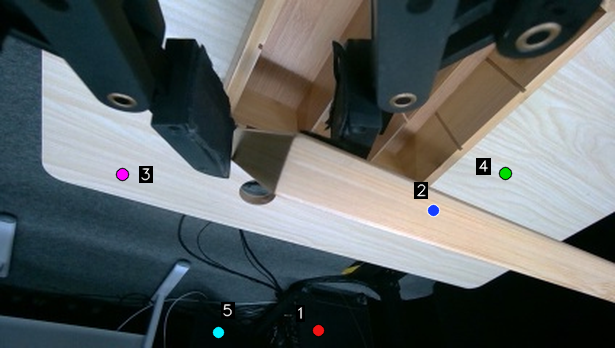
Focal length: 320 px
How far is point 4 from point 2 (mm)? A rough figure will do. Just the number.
430
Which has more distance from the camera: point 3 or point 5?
point 5
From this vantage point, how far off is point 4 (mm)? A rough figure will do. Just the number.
439
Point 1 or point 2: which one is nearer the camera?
point 2
